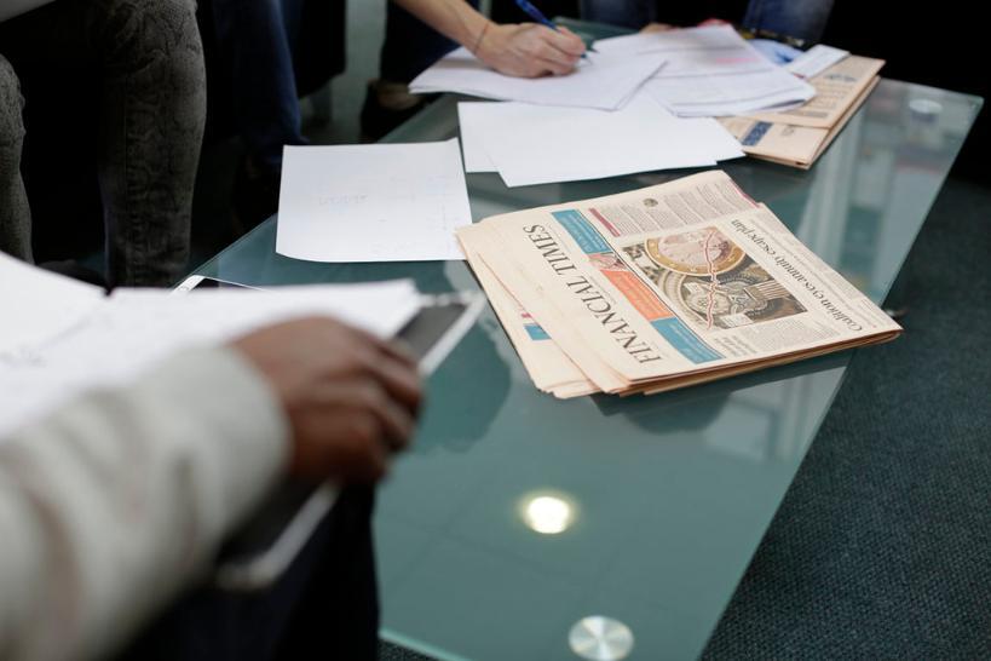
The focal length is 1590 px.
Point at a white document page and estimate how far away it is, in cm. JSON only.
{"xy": [593, 141], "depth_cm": 165.8}
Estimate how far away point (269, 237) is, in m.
1.48
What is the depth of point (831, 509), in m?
1.76
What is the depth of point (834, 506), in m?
1.77
